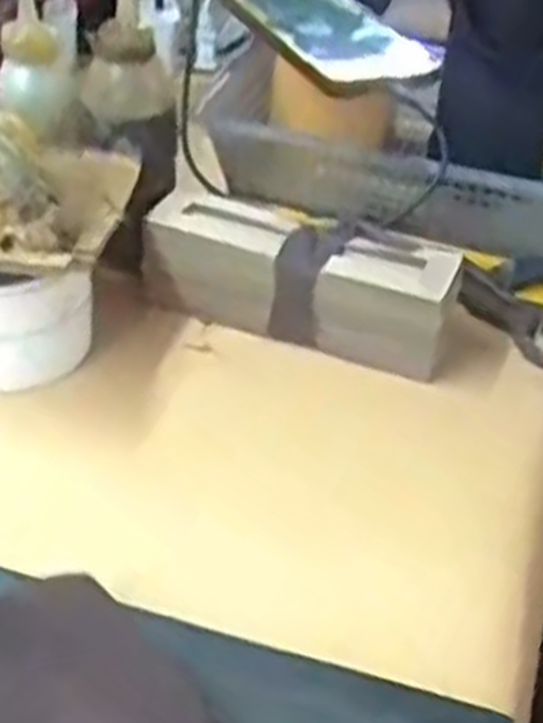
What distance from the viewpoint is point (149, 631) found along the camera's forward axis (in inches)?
14.78

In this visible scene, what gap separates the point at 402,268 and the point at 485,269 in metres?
0.10

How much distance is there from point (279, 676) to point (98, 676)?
0.203 feet

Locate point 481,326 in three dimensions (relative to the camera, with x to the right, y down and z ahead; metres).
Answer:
(0.112, -0.018, 0.568)

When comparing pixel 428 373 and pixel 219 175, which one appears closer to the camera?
pixel 428 373

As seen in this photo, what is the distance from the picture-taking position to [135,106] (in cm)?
55.3

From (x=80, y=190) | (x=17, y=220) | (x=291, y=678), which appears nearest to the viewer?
(x=291, y=678)

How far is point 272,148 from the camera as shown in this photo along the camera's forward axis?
61.9 centimetres

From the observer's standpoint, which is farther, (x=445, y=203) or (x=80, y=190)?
(x=445, y=203)

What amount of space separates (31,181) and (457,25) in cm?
30.5

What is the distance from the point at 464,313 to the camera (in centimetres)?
56.7

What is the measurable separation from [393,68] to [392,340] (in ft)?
0.71

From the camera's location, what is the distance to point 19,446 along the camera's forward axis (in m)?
0.51

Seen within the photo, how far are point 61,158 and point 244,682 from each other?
299 mm

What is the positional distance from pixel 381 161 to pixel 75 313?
8.13 inches

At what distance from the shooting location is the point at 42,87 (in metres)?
0.55

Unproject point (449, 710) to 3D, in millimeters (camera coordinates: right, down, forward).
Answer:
(61, 120, 358)

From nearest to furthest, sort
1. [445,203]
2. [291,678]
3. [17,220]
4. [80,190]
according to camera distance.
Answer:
1. [291,678]
2. [17,220]
3. [80,190]
4. [445,203]

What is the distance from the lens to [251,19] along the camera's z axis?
2.261 ft

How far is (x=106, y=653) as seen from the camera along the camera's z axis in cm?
35.5

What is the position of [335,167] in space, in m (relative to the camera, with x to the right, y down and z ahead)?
(0.036, -0.110, 0.609)

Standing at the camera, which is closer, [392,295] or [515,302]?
[392,295]

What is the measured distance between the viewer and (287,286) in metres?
0.53
